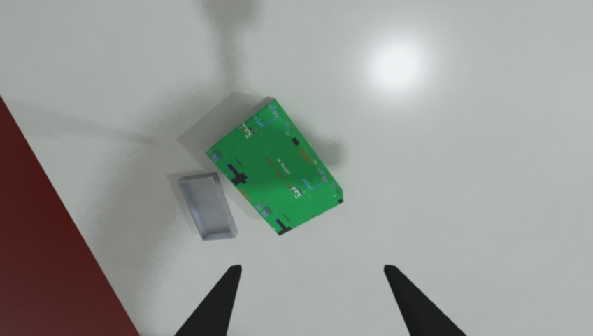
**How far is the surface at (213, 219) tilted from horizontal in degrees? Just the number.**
0

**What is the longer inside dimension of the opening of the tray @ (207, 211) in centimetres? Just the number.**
7

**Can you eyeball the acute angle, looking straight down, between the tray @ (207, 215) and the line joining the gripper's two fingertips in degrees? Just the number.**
78

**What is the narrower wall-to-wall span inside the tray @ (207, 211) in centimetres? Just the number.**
3

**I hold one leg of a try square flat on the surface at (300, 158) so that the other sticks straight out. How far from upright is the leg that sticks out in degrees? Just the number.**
0

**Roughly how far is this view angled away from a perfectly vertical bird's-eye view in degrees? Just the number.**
26

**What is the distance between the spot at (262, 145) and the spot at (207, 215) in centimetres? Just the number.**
12

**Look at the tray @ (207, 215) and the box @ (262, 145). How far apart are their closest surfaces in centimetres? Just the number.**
2

